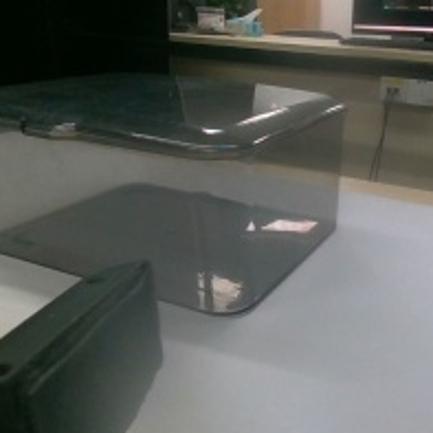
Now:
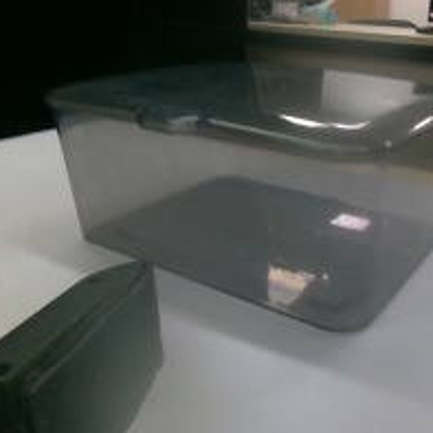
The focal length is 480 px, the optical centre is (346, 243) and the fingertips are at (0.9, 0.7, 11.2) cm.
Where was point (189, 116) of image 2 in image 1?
[70, 123]
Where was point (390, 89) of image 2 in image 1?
[274, 94]
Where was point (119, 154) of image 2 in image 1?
[7, 162]
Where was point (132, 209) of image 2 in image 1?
[26, 215]
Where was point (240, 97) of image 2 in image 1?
[124, 105]
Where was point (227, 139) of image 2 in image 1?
[106, 143]
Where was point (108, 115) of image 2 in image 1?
out of view
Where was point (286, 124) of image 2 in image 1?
[161, 127]
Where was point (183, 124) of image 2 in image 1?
[64, 129]
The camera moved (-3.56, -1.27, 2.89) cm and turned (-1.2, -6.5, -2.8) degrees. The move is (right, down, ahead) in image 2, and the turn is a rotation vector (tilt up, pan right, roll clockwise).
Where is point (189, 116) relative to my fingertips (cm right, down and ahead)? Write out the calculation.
Same point in image 1: (70, 123)
Lens distortion: small
With the camera's turn undone = (70, 123) rotated by (1.2, 6.5, 2.8) degrees = (143, 108)
Parallax in x = 143 - 189 = -46 px
Pixels from centre = 143 - 346 = -203 px
Depth = (focal length × move right - pixels from centre × move ahead) / parallax = (480 × (-3.56) - (-203) × 2.89) / (-46) = (-1708.8 - (-586.67)) / (-46) = -1122.13 / (-46) = 24.4 cm
Right of the camera = (x - centre x) × depth / focal length = (189 - 346) × 24.4 / 480 = -8.0 cm
Down from the camera = (y - centre y) × depth / focal length = (116 - 243) × 24.4 / 480 = -6.5 cm
From the fingertips = (right, down, depth) - fingertips = (-8.0, -6.5, 24.4) - (0.9, 0.7, 11.2) = (-8.9, -7.2, 13.2) cm
Between the fingers? no
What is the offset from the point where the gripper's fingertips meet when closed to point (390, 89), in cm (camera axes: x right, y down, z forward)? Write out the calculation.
Same point in image 1: (274, 94)
Lens distortion: small
With the camera's turn undone = (274, 94) rotated by (1.2, 6.5, 2.8) degrees = (336, 82)
Parallax in x = 336 - 390 = -54 px
Pixels from centre = 336 - 346 = -10 px
Depth = (focal length × move right - pixels from centre × move ahead) / parallax = (480 × (-3.56) - (-10) × 2.89) / (-54) = (-1708.8 - (-28.9)) / (-54) = -1679.9 / (-54) = 31.1 cm
Right of the camera = (x - centre x) × depth / focal length = (390 - 346) × 31.1 / 480 = 2.9 cm
Down from the camera = (y - centre y) × depth / focal length = (89 - 243) × 31.1 / 480 = -10.0 cm
From the fingertips = (right, down, depth) - fingertips = (2.9, -10.0, 31.1) - (0.9, 0.7, 11.2) = (2.0, -10.7, 19.9) cm
Between the fingers? no
